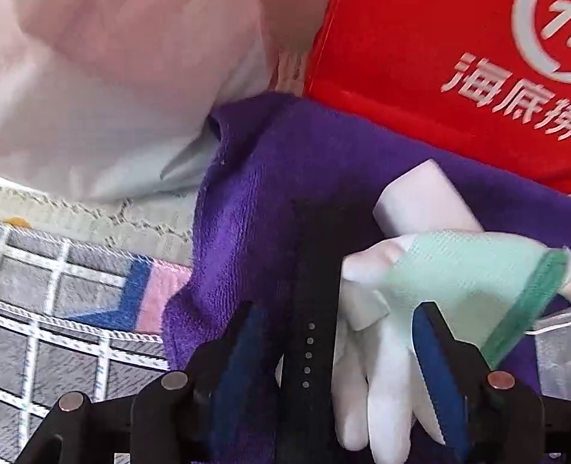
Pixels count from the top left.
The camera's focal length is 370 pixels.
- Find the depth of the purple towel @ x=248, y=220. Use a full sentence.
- The camera sees the purple towel @ x=248, y=220 at a depth of 161 mm.
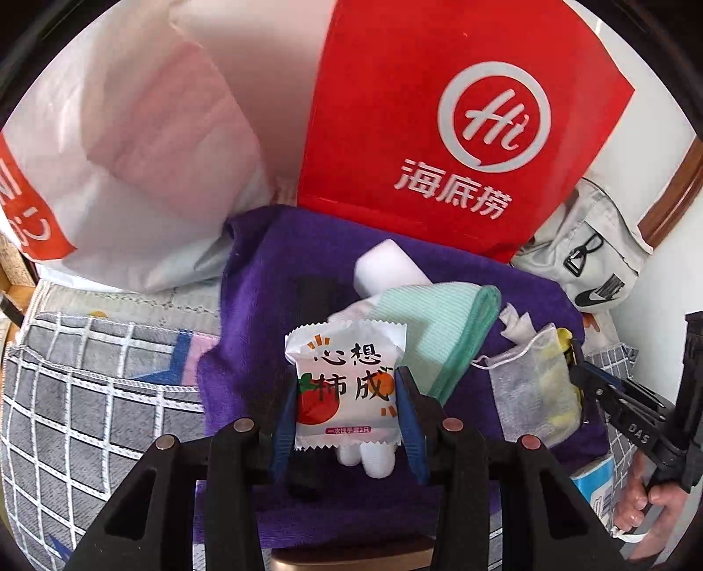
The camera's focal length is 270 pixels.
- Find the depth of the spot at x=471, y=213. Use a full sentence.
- The camera sees the spot at x=471, y=213 at a depth of 193 mm.
